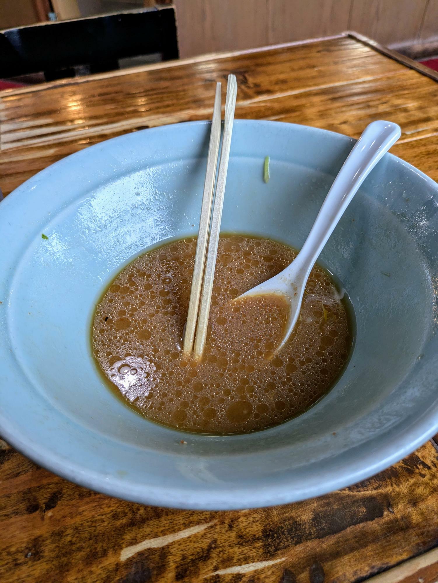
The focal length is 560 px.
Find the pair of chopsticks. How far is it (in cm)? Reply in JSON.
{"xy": [206, 219], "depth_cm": 29.0}
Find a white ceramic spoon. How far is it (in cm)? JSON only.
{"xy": [329, 218], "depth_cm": 28.4}
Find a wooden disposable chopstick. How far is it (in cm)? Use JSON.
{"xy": [216, 219], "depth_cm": 28.9}
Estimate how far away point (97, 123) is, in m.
0.369
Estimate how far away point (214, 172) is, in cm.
29.4
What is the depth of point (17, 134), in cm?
36.1
